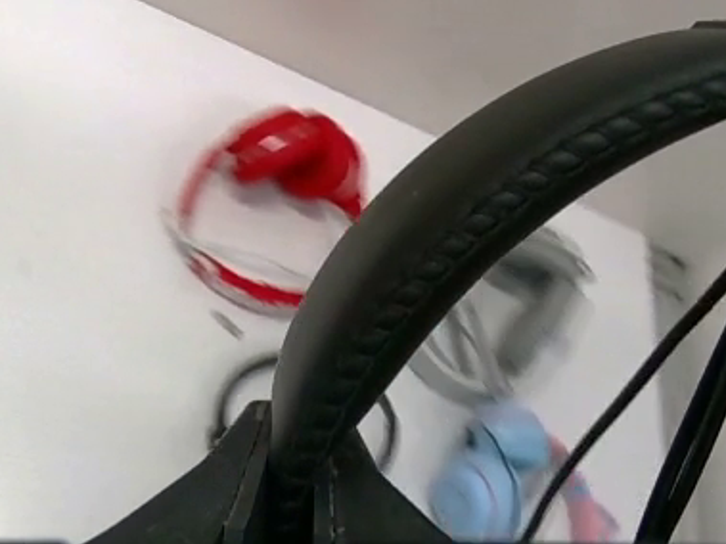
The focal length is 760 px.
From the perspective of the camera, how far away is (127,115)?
69.8 centimetres

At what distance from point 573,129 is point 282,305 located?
58.7cm

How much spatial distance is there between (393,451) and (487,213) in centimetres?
61.2

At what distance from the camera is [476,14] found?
2.430ft

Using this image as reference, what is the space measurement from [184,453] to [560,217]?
0.573 metres

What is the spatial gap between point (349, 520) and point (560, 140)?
0.168 ft

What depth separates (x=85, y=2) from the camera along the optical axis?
2.374ft

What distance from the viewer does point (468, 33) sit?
2.501ft

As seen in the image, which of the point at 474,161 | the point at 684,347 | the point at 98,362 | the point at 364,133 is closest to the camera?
the point at 474,161

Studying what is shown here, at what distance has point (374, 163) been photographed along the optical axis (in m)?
0.832

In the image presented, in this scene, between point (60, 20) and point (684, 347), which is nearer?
point (60, 20)

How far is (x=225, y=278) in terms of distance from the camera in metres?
0.651

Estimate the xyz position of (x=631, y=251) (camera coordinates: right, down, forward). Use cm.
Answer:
(35.0, -2.5, 100.6)

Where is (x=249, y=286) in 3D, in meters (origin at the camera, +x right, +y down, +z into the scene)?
(-0.099, 0.013, 0.659)

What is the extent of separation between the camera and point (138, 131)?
697mm

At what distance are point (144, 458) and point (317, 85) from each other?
0.450 meters

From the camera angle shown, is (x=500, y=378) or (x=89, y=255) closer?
(x=89, y=255)

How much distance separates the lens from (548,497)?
2.444 ft

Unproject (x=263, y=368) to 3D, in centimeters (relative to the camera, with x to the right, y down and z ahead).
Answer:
(-8.8, 8.6, 65.8)

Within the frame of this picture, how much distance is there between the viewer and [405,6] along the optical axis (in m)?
0.741

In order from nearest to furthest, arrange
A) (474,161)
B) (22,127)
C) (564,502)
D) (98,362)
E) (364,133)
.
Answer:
(474,161) → (98,362) → (22,127) → (564,502) → (364,133)

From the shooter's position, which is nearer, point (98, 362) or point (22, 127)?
point (98, 362)

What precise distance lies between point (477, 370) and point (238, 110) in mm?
352
